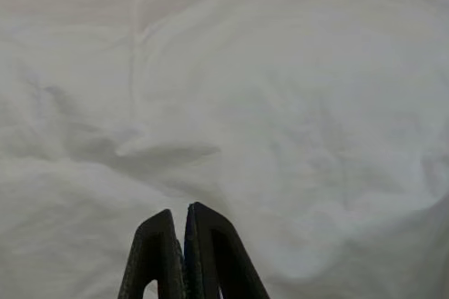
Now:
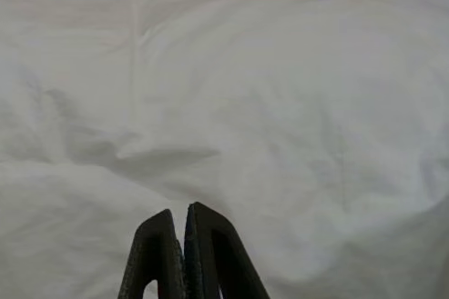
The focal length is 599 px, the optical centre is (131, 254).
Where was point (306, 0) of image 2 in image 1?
out of view
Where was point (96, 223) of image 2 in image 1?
[96, 220]
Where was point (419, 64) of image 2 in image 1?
[420, 61]
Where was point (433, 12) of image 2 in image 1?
[434, 8]
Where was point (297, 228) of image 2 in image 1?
[297, 226]
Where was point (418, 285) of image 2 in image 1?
[419, 283]
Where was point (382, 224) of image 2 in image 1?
[383, 222]
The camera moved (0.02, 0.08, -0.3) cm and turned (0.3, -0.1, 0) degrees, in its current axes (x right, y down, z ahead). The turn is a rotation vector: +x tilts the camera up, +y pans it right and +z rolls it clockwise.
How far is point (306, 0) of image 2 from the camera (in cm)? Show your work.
Match in image 1: out of view, so can't triangulate
Estimated depth ≈ 62.5 cm
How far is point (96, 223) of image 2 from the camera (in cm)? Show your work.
Match in image 1: (96, 220)
Lens distortion: small
Without the rotation = (96, 220) rotated by (-0.3, 0.1, 0) degrees = (97, 223)
Parallax in x = 97 − 96 = 1 px, too small to triangulate
Estimated depth ≈ 52.7 cm
